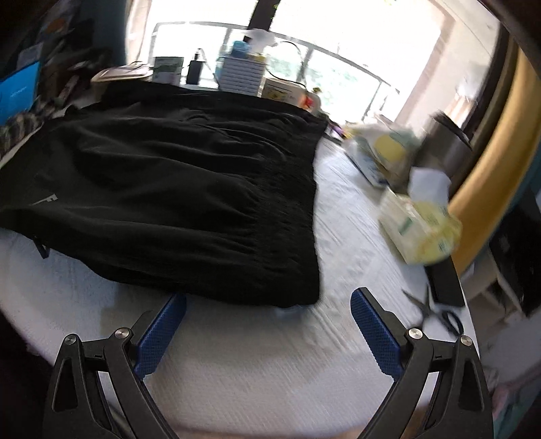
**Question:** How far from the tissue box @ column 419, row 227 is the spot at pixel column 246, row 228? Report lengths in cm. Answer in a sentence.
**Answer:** The distance of the spot at pixel column 246, row 228 from the tissue box @ column 419, row 227 is about 16.6 cm.

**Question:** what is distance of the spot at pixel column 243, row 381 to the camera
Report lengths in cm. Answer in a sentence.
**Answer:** The image puts the spot at pixel column 243, row 381 at a depth of 9.0 cm.

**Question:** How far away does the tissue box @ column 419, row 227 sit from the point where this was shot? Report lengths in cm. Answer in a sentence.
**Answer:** Seen from the camera, the tissue box @ column 419, row 227 lies at a depth of 16.6 cm.

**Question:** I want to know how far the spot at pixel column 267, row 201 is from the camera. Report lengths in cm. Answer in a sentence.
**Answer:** The camera sees the spot at pixel column 267, row 201 at a depth of 16.5 cm.

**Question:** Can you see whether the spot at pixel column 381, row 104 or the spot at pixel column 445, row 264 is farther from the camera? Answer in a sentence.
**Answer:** Comparing the spot at pixel column 381, row 104 with the spot at pixel column 445, row 264, the object at greater depth is the spot at pixel column 381, row 104.

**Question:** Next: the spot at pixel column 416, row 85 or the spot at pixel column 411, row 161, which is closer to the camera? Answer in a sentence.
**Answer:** Of the spot at pixel column 416, row 85 and the spot at pixel column 411, row 161, nearest the camera position is the spot at pixel column 411, row 161.

